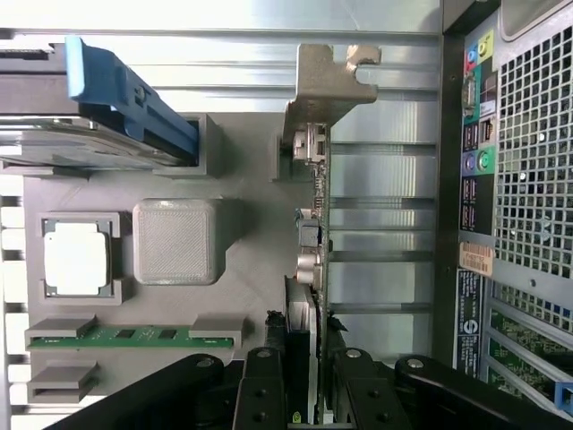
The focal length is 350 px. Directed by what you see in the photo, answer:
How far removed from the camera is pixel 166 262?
0.11 m

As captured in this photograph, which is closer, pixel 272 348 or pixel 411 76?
pixel 272 348

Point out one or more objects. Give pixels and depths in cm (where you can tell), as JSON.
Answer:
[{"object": "green memory stick", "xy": [135, 335], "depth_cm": 24.3}, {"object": "square processor chip", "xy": [77, 259], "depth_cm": 23.8}, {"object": "graphics card", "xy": [315, 216]}]

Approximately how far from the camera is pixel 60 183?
0.818ft

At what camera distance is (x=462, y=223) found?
242 mm

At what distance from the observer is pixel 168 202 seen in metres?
0.12

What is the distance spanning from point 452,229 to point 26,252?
30.6cm

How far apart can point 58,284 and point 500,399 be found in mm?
259

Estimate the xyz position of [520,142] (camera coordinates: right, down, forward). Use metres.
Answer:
(0.124, -0.040, 0.185)

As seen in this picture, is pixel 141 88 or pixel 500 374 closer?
pixel 141 88

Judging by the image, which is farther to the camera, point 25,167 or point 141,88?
point 25,167

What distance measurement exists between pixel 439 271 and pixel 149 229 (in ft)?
0.68

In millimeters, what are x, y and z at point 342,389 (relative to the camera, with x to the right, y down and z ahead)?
(15, 45, 92)

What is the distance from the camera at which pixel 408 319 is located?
0.27 m

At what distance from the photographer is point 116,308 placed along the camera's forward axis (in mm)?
256

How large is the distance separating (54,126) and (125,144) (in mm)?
34

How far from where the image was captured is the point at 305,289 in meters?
0.15

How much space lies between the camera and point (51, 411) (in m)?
0.27
